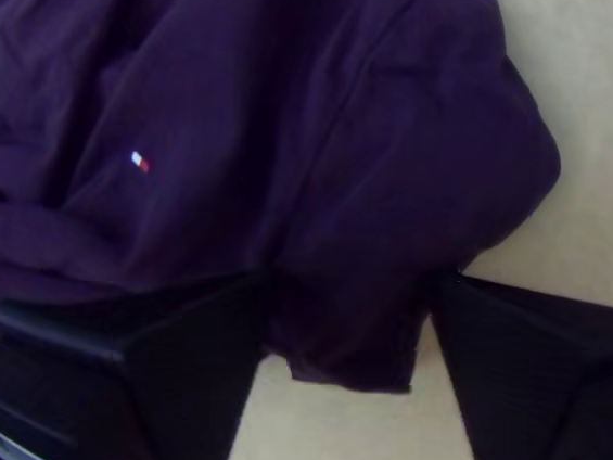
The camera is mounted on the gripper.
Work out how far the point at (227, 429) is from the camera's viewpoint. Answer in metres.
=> Roughly 0.081 metres
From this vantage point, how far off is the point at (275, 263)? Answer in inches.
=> Roughly 4.3 inches
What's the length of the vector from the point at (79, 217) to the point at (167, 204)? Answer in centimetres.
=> Roughly 4.9 centimetres
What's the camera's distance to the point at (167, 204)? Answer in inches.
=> Roughly 4.3 inches
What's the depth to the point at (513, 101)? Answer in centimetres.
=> Roughly 8.4 centimetres
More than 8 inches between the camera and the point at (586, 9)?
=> Nope
